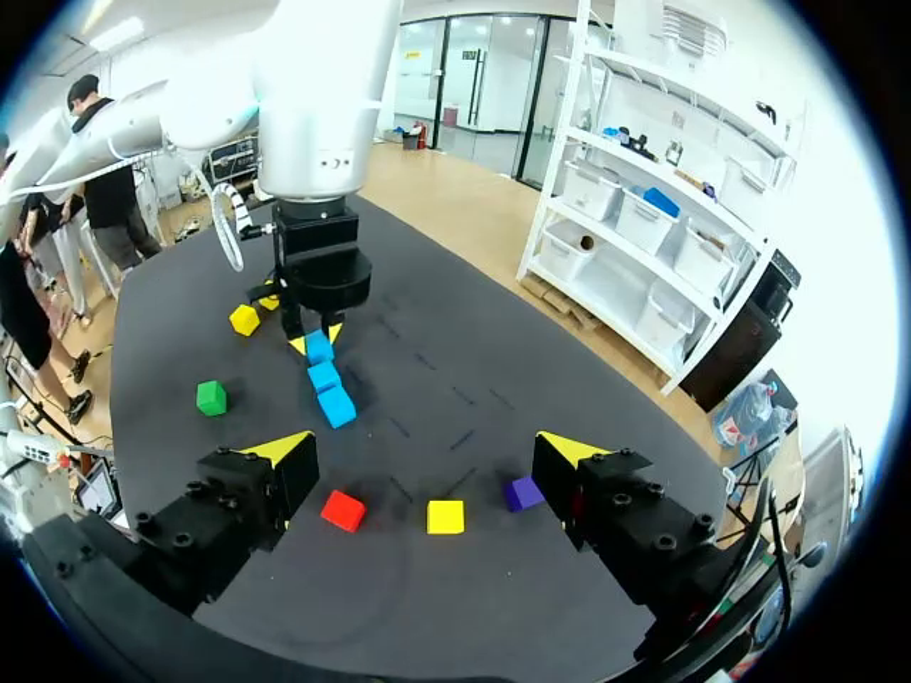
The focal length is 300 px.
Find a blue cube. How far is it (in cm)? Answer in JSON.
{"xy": [336, 404], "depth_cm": 29.9}
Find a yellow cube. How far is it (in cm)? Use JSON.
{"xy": [444, 512], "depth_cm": 23.3}
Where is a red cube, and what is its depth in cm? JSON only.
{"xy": [343, 511], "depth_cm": 22.3}
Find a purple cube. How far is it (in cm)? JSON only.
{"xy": [523, 494], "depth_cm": 24.7}
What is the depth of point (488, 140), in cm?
304.9
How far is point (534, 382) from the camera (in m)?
0.38
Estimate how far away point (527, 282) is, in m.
1.70
